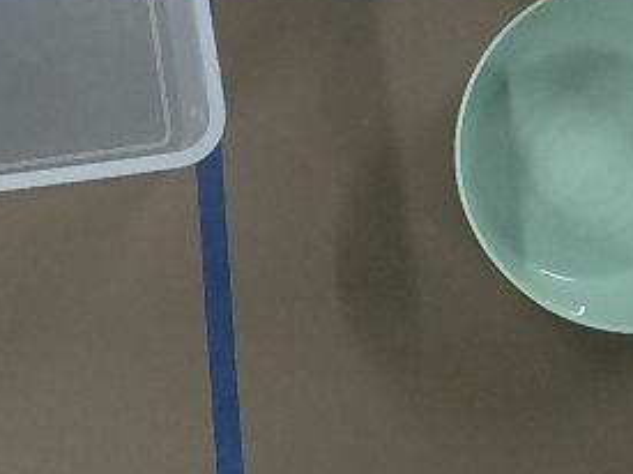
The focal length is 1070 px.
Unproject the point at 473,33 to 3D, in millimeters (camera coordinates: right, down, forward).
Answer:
(58, -76, 409)

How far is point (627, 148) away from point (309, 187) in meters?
0.12

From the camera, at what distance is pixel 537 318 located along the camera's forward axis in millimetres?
411

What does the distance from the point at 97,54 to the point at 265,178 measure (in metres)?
0.08

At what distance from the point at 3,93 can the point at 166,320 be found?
0.10 m

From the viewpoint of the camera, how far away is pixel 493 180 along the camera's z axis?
0.41 meters

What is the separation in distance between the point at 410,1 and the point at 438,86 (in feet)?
0.11

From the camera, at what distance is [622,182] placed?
0.41 m

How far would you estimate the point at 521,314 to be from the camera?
16.15 inches

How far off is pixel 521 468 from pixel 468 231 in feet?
0.29

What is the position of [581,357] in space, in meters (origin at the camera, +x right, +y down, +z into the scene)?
(0.097, 0.045, 0.413)

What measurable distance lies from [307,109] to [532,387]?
0.13m

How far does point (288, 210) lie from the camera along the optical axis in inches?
15.71

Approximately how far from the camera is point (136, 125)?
39.2cm

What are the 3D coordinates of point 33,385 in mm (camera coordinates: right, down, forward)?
(-104, 55, 386)

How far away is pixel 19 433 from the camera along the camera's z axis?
385 millimetres

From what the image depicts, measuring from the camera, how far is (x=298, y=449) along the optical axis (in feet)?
1.31

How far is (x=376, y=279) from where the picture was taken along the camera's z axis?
40.3 centimetres
